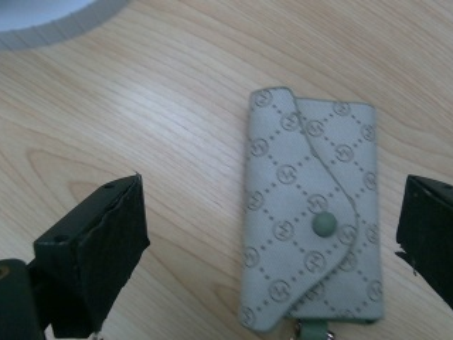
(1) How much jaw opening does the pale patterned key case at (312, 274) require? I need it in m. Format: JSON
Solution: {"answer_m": 0.062}
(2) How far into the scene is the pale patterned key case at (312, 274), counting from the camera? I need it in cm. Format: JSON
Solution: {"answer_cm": 12.7}
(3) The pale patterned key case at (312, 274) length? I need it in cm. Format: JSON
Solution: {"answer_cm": 10.2}
